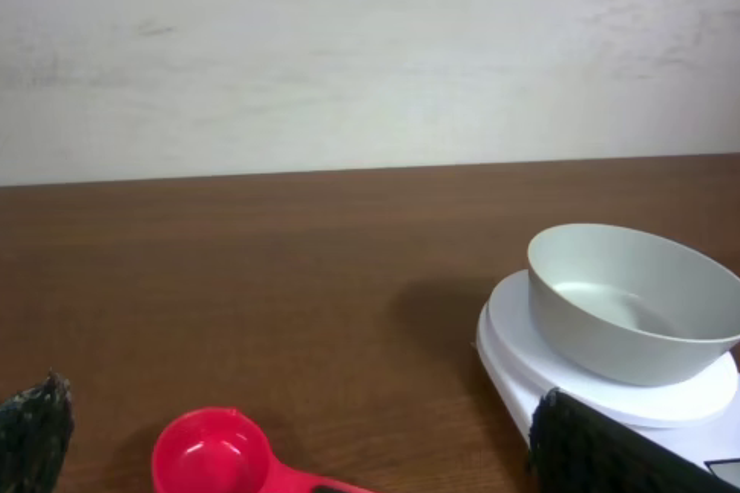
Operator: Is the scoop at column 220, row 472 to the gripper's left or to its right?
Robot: Left
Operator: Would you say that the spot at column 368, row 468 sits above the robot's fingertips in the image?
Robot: No
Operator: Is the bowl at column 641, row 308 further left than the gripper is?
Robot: No
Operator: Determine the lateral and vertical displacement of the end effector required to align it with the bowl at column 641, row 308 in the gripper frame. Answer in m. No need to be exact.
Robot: 0.22 m right, 0.11 m down
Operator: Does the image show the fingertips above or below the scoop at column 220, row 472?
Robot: Above
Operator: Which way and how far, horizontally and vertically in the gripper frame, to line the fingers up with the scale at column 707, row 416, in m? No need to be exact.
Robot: 0.22 m right, 0.14 m down
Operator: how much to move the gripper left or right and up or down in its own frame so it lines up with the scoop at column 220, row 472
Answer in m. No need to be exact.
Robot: 0.05 m left, 0.16 m down
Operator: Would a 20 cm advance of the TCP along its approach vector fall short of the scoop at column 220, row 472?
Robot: No
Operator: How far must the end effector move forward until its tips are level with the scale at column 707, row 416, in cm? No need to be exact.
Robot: Around 13 cm
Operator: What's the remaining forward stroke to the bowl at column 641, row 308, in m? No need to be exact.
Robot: Around 0.21 m
